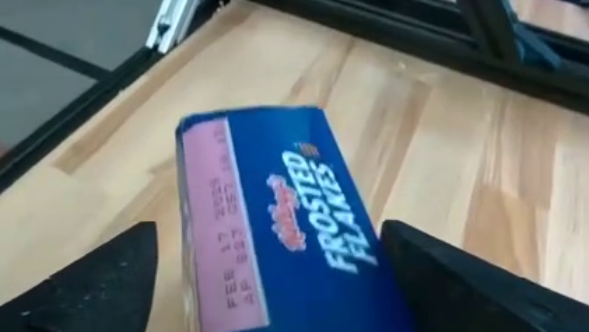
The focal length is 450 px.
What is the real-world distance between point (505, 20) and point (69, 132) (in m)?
0.31

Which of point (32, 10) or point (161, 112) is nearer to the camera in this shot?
point (161, 112)

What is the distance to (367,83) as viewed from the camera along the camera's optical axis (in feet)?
1.14

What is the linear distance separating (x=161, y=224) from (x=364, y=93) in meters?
0.18

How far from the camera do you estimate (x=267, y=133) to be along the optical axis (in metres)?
0.11

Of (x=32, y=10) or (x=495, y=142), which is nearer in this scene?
(x=495, y=142)

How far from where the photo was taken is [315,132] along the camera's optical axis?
0.12m

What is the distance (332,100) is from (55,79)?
1550mm

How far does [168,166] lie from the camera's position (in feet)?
0.86

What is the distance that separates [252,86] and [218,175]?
231mm

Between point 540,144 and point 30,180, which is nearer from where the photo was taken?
point 30,180

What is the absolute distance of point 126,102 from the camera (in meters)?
0.29

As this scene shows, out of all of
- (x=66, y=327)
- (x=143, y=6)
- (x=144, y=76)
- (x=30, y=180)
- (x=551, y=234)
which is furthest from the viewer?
(x=143, y=6)

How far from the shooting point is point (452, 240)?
26.1 centimetres

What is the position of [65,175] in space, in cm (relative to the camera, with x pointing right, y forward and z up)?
(-13.0, 24.4, -0.6)

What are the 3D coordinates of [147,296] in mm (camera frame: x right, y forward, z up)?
(-31, 93, -27)

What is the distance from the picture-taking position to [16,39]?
66.66 inches

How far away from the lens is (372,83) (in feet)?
1.14

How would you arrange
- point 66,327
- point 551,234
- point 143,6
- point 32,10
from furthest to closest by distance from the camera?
point 32,10 > point 143,6 > point 551,234 > point 66,327

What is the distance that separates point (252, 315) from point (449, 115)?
287mm

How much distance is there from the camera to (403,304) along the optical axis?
95 mm

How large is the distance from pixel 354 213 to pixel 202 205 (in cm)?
3.3

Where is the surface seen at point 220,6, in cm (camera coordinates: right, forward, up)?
(-6.5, 38.9, 13.8)
